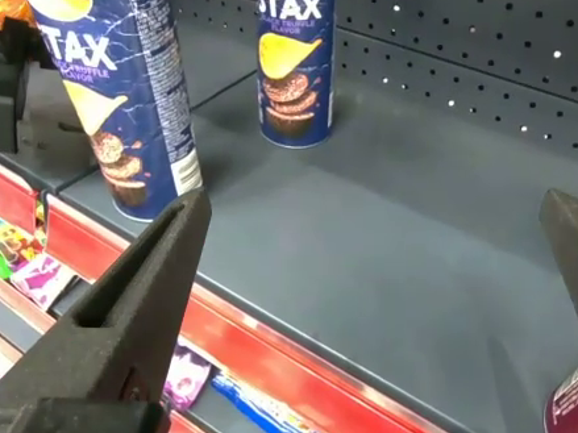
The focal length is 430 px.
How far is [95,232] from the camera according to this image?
32.1 centimetres

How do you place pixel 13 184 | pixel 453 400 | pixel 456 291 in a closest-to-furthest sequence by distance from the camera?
1. pixel 453 400
2. pixel 456 291
3. pixel 13 184

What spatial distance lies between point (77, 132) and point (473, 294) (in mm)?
358

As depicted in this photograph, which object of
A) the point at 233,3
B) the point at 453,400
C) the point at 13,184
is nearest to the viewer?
the point at 453,400

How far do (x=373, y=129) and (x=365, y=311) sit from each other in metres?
0.20

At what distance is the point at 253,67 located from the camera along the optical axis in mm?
491

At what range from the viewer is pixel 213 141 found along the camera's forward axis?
1.302 ft

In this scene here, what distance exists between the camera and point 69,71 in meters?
0.24

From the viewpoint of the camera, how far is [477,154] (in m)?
0.38

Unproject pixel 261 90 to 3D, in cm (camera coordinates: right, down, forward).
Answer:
(-2.1, -10.5, 36.6)

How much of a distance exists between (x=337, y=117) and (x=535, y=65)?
18.1 cm

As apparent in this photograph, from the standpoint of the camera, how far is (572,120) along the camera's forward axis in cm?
36.1

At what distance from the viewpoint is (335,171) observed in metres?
0.36

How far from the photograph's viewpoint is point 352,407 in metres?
0.23

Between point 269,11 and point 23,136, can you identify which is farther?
point 23,136

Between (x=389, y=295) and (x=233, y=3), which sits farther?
(x=233, y=3)

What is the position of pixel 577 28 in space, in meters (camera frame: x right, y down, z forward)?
(0.229, -0.150, 0.320)

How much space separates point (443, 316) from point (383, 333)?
4.1 centimetres

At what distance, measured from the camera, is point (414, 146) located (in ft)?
1.27

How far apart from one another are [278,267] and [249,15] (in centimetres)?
34.4

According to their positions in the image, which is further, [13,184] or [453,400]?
[13,184]

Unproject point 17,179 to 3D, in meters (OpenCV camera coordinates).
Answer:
(-0.208, -0.029, 0.366)

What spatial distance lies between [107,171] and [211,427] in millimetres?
458
